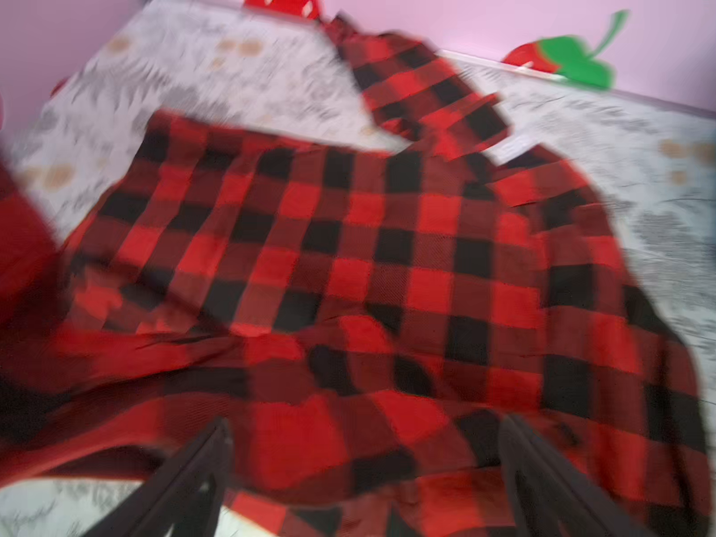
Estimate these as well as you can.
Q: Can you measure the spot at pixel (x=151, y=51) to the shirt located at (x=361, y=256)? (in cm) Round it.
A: 48
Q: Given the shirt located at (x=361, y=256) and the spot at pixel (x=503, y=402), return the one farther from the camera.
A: shirt located at (x=361, y=256)
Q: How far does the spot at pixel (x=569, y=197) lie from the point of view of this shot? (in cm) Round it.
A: 31
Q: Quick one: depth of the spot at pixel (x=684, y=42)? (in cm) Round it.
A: 34
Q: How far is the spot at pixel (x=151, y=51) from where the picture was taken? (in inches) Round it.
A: 19
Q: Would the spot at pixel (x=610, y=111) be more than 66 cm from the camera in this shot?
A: nope
